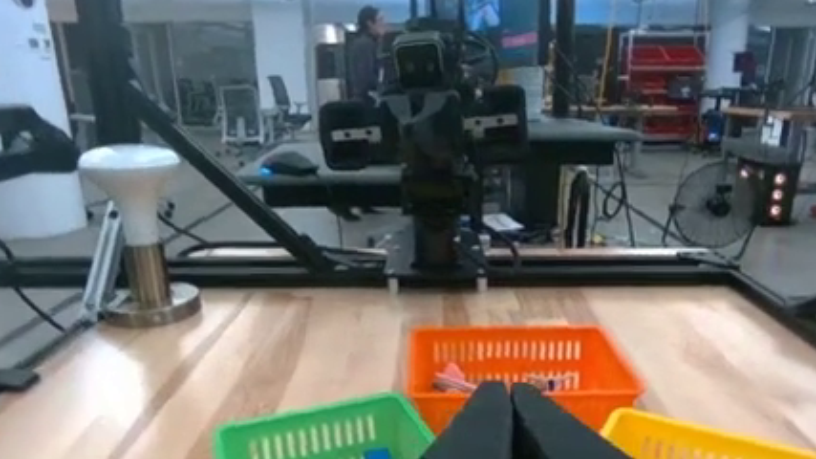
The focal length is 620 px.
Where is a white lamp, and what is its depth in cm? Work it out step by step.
Pixel: (128, 171)
Endpoints: (127, 145), (152, 325)
Size in the image = √((152 - 127)² + (325 - 145)²) = 182 px
Physical size ≈ 18.2 cm
Depth = focal length · physical size / size in the image = 620 · 18.2 / 182 = 62.0 cm
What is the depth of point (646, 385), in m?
0.522
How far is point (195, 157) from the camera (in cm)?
70.7
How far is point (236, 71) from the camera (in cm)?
392.6
